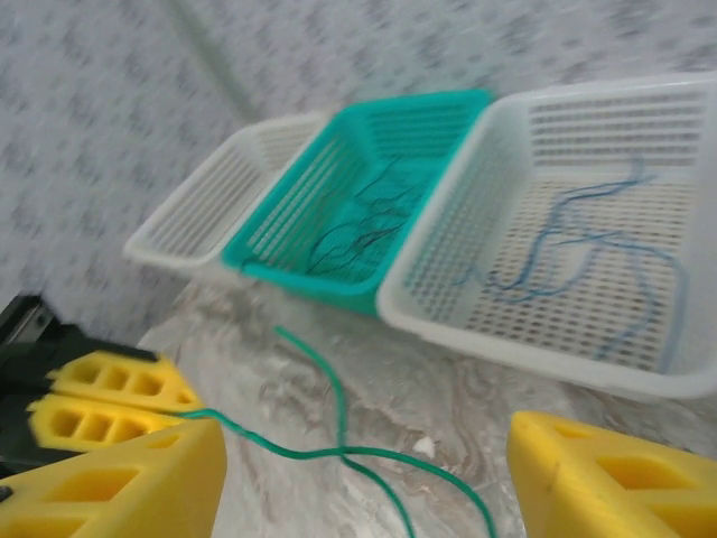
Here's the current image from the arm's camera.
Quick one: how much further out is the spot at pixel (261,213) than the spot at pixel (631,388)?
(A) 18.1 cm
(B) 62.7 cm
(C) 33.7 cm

(C) 33.7 cm

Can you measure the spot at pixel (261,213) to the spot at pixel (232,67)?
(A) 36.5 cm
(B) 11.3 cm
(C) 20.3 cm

(A) 36.5 cm

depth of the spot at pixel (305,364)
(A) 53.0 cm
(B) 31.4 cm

(A) 53.0 cm

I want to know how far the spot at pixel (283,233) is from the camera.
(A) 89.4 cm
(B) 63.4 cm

(B) 63.4 cm

